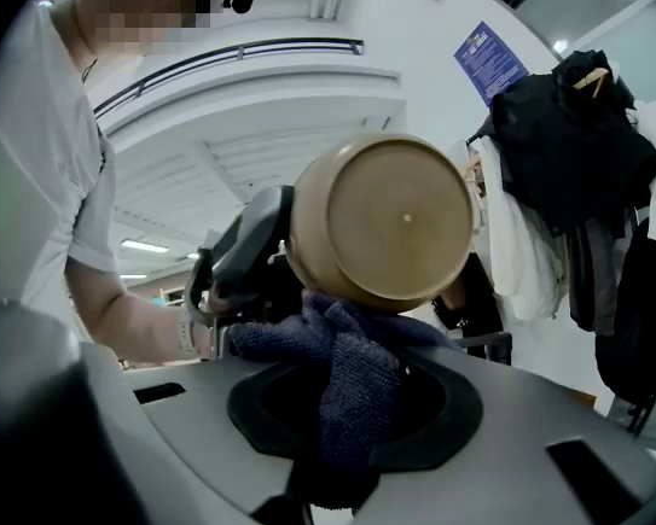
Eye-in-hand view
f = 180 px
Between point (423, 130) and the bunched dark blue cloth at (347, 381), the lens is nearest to the bunched dark blue cloth at (347, 381).
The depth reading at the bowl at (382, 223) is 7.6 cm.
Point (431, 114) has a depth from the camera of 92.9 cm.
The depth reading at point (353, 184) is 7.3 cm.
